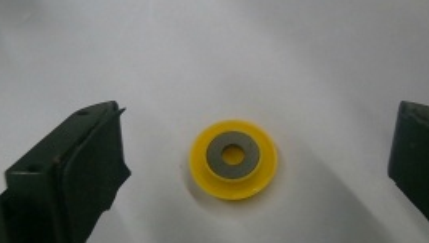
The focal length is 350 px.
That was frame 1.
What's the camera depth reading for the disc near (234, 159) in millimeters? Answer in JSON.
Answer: {"answer_mm": 118}
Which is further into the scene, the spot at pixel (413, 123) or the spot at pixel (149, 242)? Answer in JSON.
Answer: {"answer": "spot at pixel (149, 242)"}
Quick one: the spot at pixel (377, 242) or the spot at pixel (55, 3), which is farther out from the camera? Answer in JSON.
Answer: {"answer": "spot at pixel (55, 3)"}
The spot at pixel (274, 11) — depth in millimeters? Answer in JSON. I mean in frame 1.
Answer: {"answer_mm": 161}
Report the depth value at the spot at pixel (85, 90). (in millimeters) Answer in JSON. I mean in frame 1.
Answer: {"answer_mm": 146}
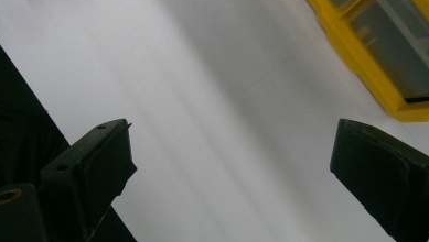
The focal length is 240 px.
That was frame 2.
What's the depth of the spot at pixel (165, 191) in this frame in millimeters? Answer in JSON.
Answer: {"answer_mm": 294}
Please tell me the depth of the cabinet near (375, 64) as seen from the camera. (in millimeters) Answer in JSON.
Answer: {"answer_mm": 268}
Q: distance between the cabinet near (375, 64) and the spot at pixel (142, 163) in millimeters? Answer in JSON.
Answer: {"answer_mm": 293}
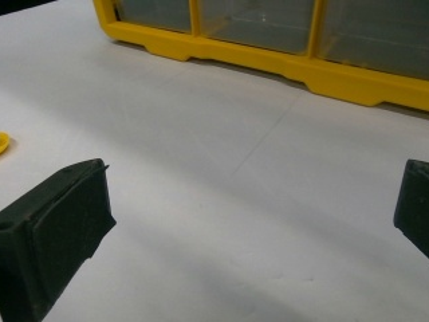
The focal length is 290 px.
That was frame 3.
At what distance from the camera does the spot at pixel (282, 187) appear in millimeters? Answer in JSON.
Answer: {"answer_mm": 174}
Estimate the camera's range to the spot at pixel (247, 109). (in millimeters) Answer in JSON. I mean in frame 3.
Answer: {"answer_mm": 240}
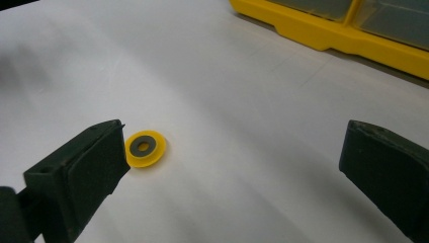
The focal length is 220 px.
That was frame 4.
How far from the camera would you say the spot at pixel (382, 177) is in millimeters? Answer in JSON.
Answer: {"answer_mm": 72}
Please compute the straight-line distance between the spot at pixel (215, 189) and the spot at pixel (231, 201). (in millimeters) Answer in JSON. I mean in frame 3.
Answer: {"answer_mm": 14}
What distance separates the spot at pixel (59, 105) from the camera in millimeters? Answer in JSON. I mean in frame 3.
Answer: {"answer_mm": 259}
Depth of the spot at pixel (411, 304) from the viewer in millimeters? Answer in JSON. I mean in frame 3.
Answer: {"answer_mm": 120}
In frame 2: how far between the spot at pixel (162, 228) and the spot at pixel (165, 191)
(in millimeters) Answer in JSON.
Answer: {"answer_mm": 45}
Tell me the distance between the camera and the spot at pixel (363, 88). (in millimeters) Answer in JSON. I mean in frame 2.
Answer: {"answer_mm": 292}
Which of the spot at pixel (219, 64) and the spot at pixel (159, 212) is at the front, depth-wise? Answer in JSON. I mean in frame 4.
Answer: {"answer": "spot at pixel (159, 212)"}
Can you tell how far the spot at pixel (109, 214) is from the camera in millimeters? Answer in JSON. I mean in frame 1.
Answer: {"answer_mm": 117}
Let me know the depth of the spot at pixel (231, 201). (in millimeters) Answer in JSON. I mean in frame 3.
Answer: {"answer_mm": 167}
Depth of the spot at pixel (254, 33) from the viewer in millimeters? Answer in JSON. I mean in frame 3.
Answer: {"answer_mm": 262}
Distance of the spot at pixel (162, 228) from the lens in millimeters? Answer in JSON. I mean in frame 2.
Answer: {"answer_mm": 293}
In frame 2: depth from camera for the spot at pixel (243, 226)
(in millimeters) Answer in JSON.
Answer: {"answer_mm": 293}
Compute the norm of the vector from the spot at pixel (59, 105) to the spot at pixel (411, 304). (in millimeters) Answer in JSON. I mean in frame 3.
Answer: {"answer_mm": 281}
